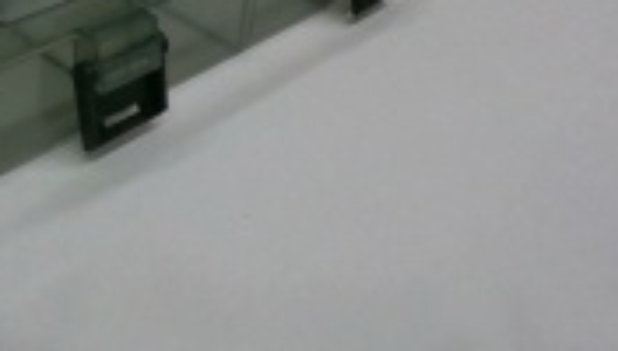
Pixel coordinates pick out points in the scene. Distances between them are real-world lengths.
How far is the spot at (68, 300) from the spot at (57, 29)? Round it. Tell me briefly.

Around 0.06 metres, point to point.

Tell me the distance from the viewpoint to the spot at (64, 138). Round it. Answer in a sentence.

It's 0.19 metres away.

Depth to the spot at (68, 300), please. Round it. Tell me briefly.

Approximately 0.16 metres.

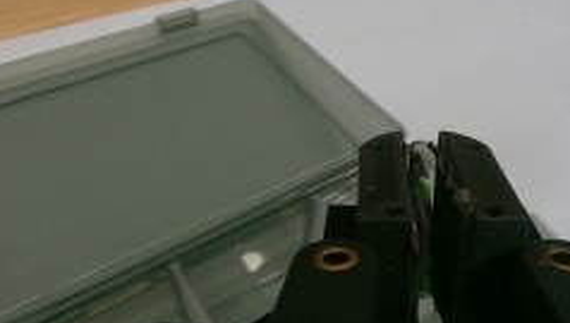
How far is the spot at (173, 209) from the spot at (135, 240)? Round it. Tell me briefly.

Around 0.02 metres, point to point.

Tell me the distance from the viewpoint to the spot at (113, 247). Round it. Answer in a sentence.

It's 0.20 metres away.

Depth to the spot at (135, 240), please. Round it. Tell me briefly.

Approximately 0.20 metres.

